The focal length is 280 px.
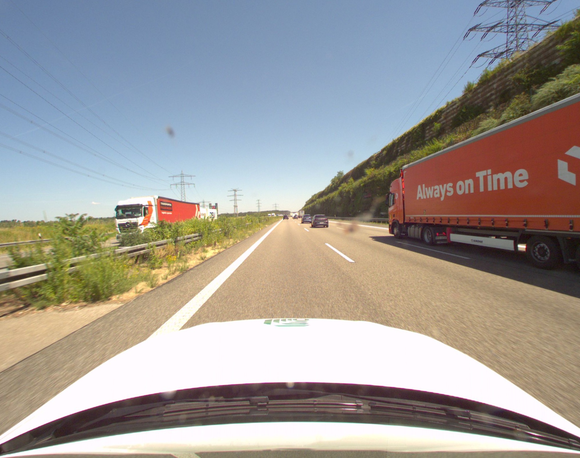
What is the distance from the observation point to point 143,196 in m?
25.8

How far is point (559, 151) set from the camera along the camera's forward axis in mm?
6637

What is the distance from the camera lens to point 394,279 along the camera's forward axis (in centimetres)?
655

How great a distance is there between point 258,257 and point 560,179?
862 centimetres

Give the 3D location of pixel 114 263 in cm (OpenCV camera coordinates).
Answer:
(-343, 65, 537)

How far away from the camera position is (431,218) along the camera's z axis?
12.6 metres

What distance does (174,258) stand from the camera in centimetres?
854

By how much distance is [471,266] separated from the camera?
7.79 metres

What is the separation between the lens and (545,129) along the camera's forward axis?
22.7 feet

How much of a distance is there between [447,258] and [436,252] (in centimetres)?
143

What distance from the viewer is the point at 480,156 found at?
30.4 ft

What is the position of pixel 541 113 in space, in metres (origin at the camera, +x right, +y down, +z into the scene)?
(6.24, -2.85, 6.97)

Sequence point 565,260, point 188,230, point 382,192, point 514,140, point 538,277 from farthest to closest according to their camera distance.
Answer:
1. point 382,192
2. point 188,230
3. point 514,140
4. point 565,260
5. point 538,277

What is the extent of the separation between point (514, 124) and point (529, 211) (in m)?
2.44

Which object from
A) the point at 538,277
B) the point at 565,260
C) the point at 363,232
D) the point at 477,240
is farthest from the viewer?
the point at 363,232

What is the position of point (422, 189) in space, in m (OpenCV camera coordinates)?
(6.21, -1.88, 13.24)

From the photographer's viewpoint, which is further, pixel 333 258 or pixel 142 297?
pixel 333 258

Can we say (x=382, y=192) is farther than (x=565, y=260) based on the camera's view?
Yes

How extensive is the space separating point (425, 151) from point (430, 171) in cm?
2422

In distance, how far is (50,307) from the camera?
494cm

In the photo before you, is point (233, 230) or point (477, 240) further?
point (233, 230)

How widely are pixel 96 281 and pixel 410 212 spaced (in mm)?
13898

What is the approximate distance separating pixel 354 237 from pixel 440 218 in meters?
6.49
